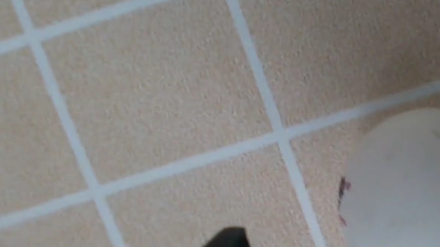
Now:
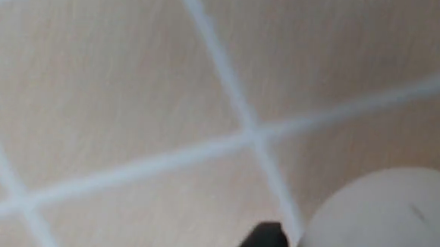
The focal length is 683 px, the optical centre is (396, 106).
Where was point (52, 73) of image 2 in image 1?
[128, 82]
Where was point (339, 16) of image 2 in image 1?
[344, 39]
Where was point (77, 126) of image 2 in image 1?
[144, 123]
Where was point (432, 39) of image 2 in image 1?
[414, 56]
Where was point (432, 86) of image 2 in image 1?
[414, 92]
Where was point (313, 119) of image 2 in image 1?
[324, 117]
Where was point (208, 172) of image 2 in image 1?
[242, 159]
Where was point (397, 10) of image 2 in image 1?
[387, 35]
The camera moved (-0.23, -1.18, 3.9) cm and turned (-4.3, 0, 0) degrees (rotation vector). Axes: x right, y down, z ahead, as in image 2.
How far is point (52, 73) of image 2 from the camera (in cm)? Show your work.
Same point in image 1: (128, 82)
Lens distortion: small
With the camera's turn undone = (128, 82) rotated by (4.3, 0, 0) degrees = (127, 30)
Disparity in x = 127 - 52 = 75 px
Pixels from centre = 127 - 396 = -269 px
Depth = (focal length * move right - pixels from centre * move ahead) / disparity = (683 * (-0.23) - (-269) * 3.9) / 75 = (-157.09 - (-1049.1)) / 75 = 892.01 / 75 = 11.9 cm
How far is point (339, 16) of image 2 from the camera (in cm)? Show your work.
Same point in image 1: (344, 39)
Lens distortion: small
With the camera's turn undone = (344, 39) rotated by (4.3, 0, 0) degrees = (343, -13)
Disparity in y = -13 - 16 = -29 px
Pixels from centre = -13 - 106 = -119 px
Depth = (focal length * move down - pixels from centre * move ahead) / disparity = (683 * (-1.18) - (-119) * 3.9) / (-29) = (-805.94 - (-464.1)) / (-29) = -341.84 / (-29) = 11.8 cm
